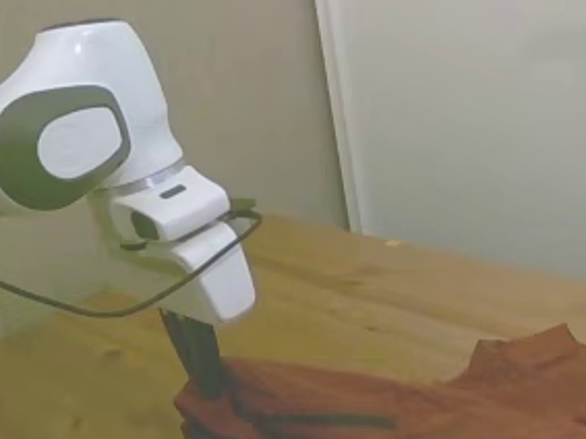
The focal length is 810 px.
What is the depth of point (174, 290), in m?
0.678
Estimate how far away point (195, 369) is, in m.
0.727
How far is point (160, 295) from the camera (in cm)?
70.2
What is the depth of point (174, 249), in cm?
63.0
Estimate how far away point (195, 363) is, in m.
0.722
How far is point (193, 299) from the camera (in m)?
0.658
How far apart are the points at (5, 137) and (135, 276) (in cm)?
21.8
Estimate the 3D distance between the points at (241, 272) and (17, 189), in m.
0.181
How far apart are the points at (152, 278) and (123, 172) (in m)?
0.110
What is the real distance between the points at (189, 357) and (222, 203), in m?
0.168
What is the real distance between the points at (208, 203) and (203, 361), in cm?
16.9
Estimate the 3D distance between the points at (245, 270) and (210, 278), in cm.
3.2
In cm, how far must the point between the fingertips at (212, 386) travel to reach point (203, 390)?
1.5
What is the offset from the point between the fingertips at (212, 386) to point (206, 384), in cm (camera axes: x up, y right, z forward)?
0.7, -0.2, -1.5
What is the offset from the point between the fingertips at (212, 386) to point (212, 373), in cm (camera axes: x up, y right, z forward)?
1.5, 0.3, -1.2
